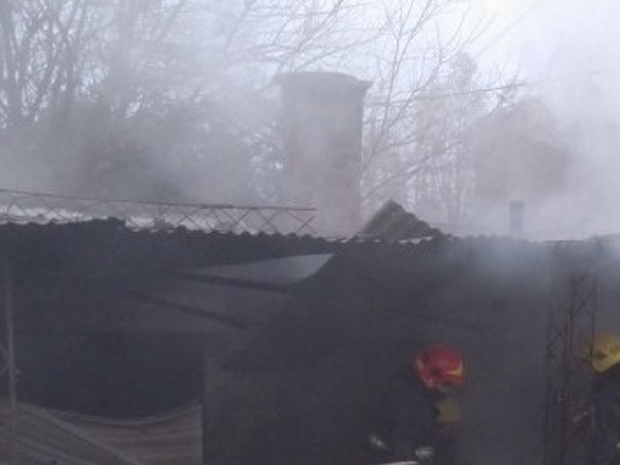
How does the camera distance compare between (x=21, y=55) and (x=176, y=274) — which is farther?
(x=21, y=55)

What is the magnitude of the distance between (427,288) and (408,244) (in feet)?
5.42

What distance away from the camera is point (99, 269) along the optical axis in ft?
26.1

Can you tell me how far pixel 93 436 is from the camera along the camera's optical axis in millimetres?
8685

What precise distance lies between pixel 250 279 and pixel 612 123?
17.0 ft

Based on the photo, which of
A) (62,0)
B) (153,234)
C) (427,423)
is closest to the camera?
(153,234)

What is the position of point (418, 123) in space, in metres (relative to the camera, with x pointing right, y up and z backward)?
(1.52, 1.51, -16.41)

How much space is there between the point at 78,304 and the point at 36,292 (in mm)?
307

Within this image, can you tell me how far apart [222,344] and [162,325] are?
0.49 m

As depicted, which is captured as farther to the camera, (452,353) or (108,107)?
(108,107)

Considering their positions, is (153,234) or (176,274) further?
(176,274)

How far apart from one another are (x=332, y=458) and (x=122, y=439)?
1.87 m

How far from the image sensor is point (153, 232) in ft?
21.5

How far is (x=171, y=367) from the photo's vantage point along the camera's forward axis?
30.2 feet

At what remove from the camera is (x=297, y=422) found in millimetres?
9612

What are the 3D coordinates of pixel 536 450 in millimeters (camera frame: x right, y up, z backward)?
(2009, -1935, -10362)

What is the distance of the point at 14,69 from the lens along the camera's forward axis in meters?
12.8

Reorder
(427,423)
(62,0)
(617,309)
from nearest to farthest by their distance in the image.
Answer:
(427,423), (617,309), (62,0)

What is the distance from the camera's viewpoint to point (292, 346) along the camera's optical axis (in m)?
9.18

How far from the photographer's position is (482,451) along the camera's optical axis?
10251 millimetres

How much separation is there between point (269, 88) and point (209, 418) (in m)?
5.37

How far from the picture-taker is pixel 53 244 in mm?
7270

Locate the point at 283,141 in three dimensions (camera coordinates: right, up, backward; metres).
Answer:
(-0.26, 0.95, -12.47)
